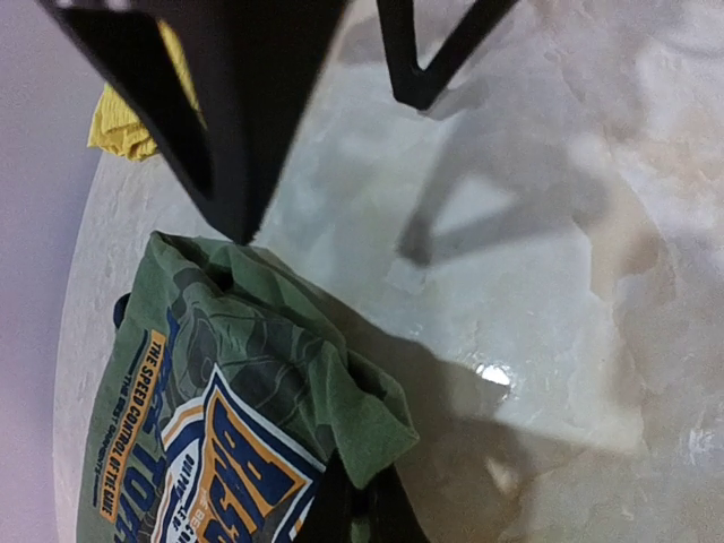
Report the depth value at point (352, 106). 17.9 cm
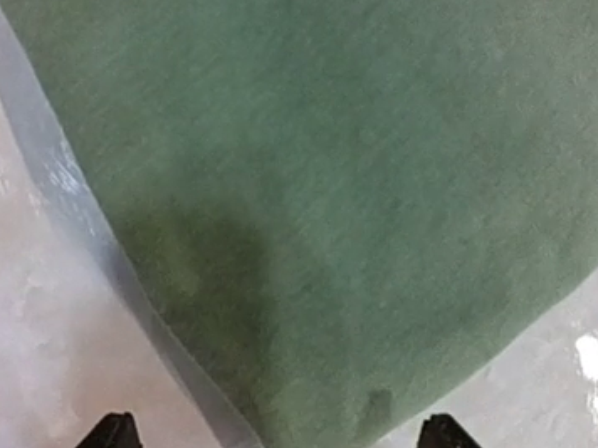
Report the depth value at point (477, 339). 13.5 cm
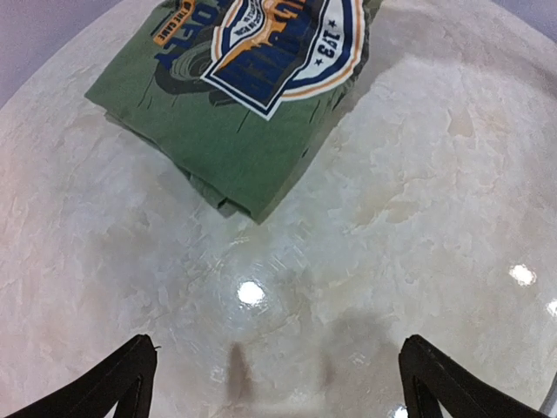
Report the depth value at point (265, 176). 19.2 cm
